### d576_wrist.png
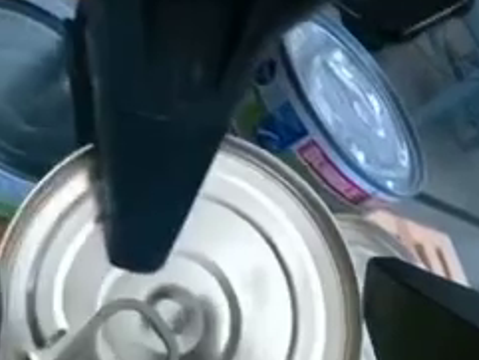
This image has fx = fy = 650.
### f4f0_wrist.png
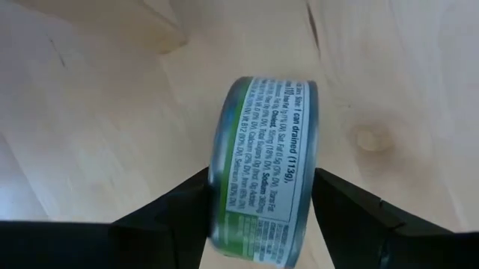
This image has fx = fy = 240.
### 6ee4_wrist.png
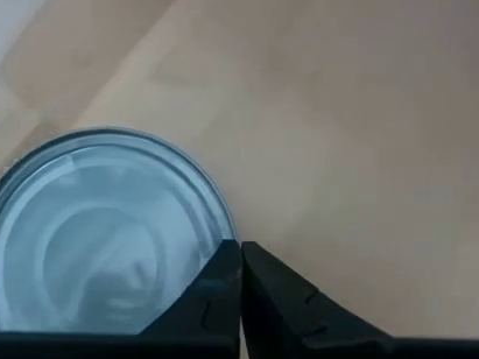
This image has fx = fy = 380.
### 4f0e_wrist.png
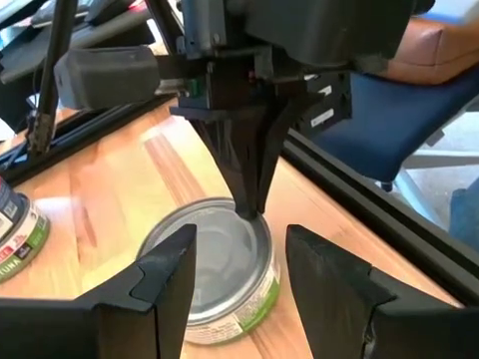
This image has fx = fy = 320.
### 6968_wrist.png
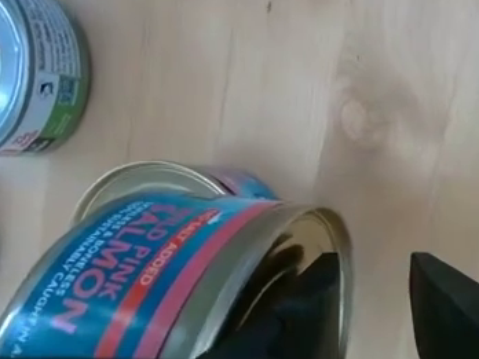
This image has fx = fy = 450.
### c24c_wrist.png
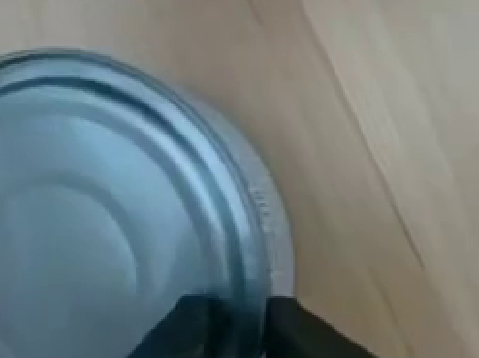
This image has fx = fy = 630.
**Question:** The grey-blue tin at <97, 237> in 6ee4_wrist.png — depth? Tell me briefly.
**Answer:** Maybe 4.6 inches.

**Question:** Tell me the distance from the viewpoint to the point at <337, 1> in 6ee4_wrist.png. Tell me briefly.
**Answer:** Maybe 5.4 inches.

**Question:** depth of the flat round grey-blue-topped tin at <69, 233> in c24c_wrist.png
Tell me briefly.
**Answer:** 4.3 inches or so.

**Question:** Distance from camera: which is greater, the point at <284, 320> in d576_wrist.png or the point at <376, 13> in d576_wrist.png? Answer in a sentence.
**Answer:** The point at <376, 13> in d576_wrist.png is the farther one.

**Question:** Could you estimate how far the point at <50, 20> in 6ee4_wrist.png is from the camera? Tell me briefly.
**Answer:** Around 5.4 inches.

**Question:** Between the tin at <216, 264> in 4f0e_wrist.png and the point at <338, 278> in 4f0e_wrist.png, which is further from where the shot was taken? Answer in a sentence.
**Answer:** My answer is the tin at <216, 264> in 4f0e_wrist.png.

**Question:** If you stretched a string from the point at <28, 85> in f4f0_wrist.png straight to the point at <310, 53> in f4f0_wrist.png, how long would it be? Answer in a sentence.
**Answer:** My estimate is 7.6 inches.

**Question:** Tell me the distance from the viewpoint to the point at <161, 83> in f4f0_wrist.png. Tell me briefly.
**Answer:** Maybe 6.1 inches.

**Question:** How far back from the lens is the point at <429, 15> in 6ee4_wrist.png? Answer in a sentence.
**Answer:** Its depth is about 5.4 inches.

